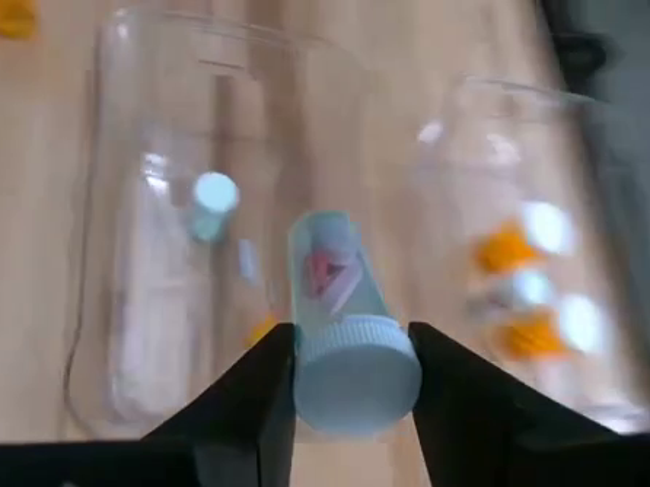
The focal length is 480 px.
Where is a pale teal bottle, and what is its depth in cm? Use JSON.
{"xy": [340, 336], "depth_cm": 8.9}
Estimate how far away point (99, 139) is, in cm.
36.1
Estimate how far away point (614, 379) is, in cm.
44.0
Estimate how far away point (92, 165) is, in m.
0.353
